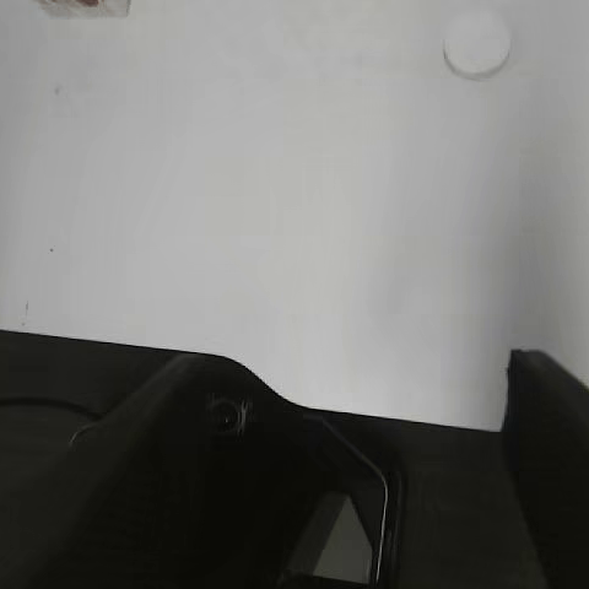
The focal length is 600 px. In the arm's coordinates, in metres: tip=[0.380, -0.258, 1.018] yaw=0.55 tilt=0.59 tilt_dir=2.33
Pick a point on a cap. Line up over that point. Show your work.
Cap: pixel (477, 44)
Spot straight below the gripper: (407, 373)
Offset right in the image ~ 0.046 m
Offset up in the image ~ 0.198 m
Image right, in the arm's axes = (cos(yaw), sin(yaw)) = (cos(0.55), sin(0.55)) = (0.853, 0.523)
Image up, in the arm's axes = (-sin(yaw), cos(yaw)) = (-0.523, 0.853)
Move = offset right * image right + offset up * image up = 0.046 * (0.853, 0.523) + 0.198 * (-0.523, 0.853) = (-0.064, 0.193) m
Target = tip + move = (0.380, -0.258) + (-0.064, 0.193) = (0.316, -0.065) m
Length of the move = sqrt((-0.064)**2 + 0.193**2) = 0.203 m
Lined up already (within 0.02 m)? 0.203 >= 0.02, so no
